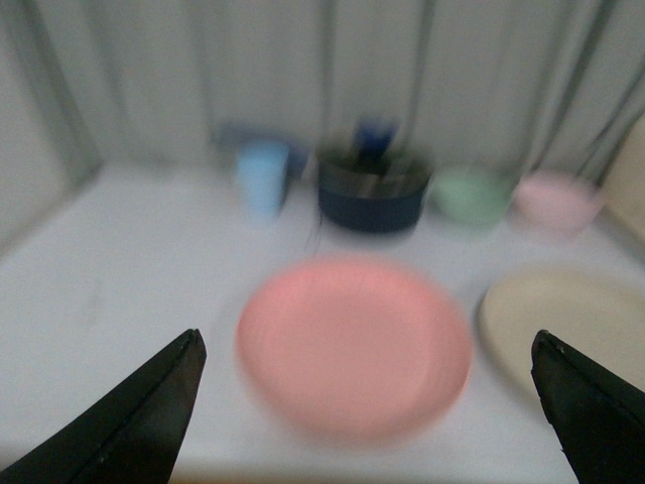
Query: Along the tool's pointing axis, how far past the tip is the pink plate at (353, 345)?
[A] 383 millimetres
[B] 219 millimetres
[C] 126 millimetres
[D] 72 millimetres
Result: B
Query: Robot, how far up or down in your own frame do you need to shift to line up with the pink plate at (353, 345)?
[A] 213 millimetres down
[B] 213 millimetres up
Result: A
